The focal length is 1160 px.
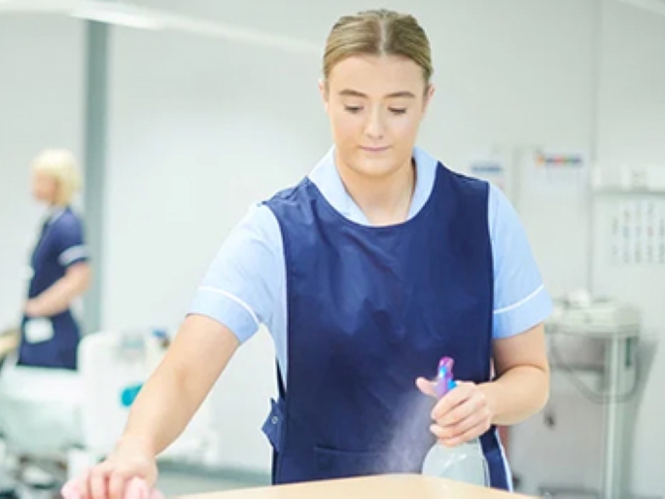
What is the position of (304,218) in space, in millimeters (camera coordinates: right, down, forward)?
(-35, -39, 1461)

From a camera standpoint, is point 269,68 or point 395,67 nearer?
point 395,67

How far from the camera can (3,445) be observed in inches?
179

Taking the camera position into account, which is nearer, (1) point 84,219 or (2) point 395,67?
(2) point 395,67

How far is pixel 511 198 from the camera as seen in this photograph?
496 centimetres

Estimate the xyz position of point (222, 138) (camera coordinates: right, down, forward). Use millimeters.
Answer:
(-497, -499, 5216)

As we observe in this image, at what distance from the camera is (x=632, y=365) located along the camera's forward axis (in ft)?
15.5

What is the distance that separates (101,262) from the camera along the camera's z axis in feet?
17.7

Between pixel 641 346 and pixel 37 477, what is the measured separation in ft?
8.42

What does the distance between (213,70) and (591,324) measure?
2.03 meters

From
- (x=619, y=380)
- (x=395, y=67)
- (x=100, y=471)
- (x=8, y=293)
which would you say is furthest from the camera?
(x=8, y=293)

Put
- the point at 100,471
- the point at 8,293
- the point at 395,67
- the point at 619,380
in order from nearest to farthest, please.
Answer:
1. the point at 100,471
2. the point at 395,67
3. the point at 619,380
4. the point at 8,293

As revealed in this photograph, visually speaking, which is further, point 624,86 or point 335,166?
point 624,86

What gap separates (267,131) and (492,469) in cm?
374

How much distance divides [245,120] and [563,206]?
1.44 meters

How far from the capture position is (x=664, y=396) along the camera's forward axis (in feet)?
15.6

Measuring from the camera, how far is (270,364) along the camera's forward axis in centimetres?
505

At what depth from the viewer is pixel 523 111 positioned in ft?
15.9

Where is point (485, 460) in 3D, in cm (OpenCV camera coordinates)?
(19, 27, 148)

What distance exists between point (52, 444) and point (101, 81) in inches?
72.9

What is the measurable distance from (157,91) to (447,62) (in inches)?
53.6

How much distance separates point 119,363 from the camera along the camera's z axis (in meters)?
4.20

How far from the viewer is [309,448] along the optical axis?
148 centimetres
